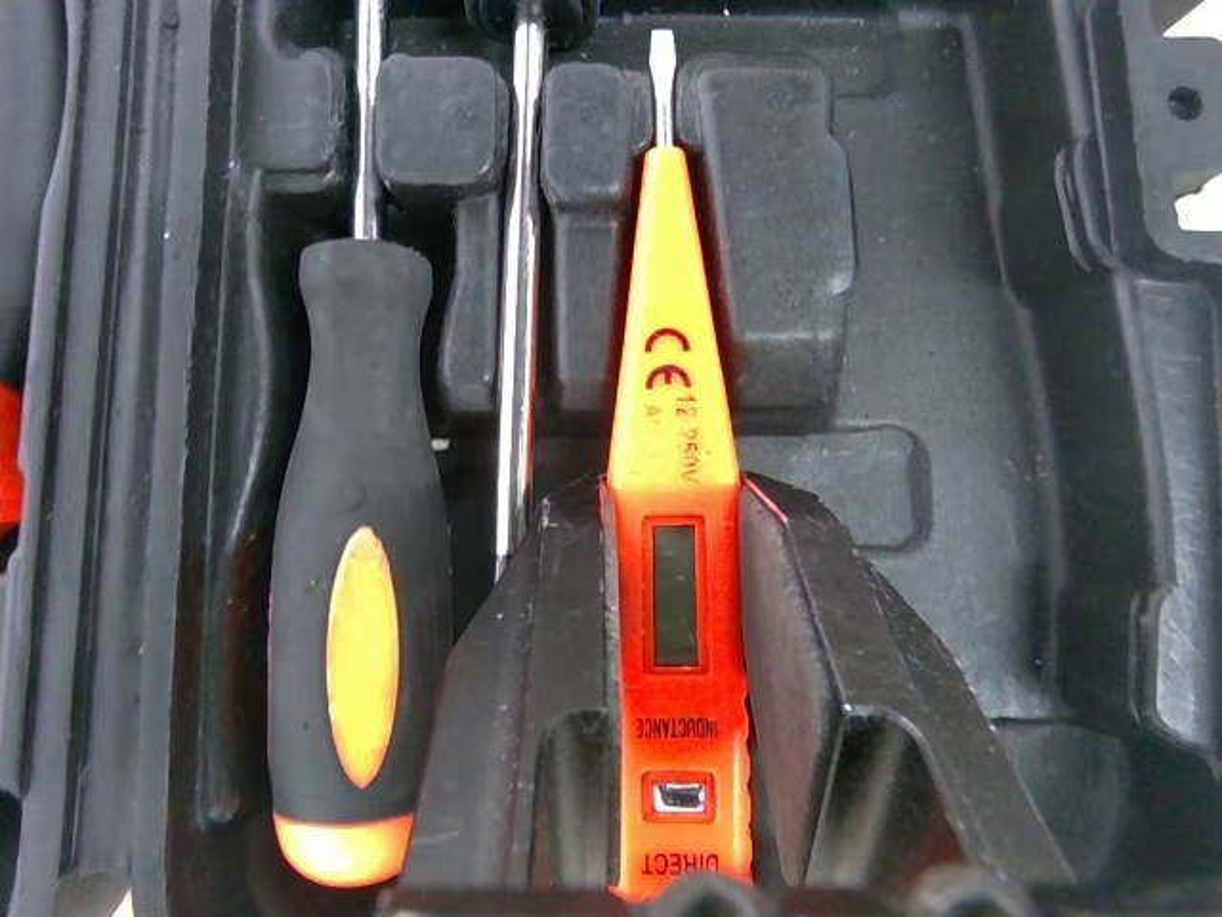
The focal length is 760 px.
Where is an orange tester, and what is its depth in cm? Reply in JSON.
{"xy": [673, 497], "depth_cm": 9.3}
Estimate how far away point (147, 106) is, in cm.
9.9
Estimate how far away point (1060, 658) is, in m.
0.11
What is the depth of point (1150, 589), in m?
0.10
